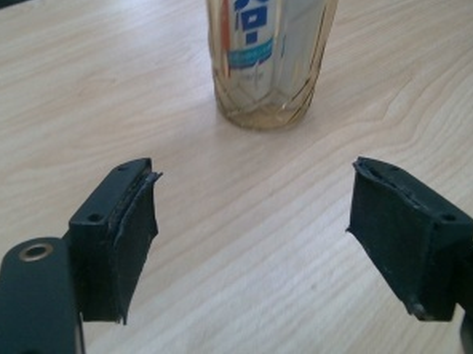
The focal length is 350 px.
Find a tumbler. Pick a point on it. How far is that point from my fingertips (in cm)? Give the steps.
Where the fingertips would meet: at (247, 185), depth: about 11.4 cm
Tumbler: at (270, 59), depth: about 19.7 cm
Forward = object depth - fingertip depth = 19.7 - 11.4 = 8.3 cm
Right of the fingertips: about 2.1 cm
Down from the fingertips: about -6.6 cm
Distance = sqrt(forward^2 + right^2 + down^2) = sqrt(8.3^2 + 2.1^2 + (-6.6)^2) = 10.8 cm
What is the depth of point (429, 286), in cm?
7.3
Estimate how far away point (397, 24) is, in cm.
32.6
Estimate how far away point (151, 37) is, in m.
0.325
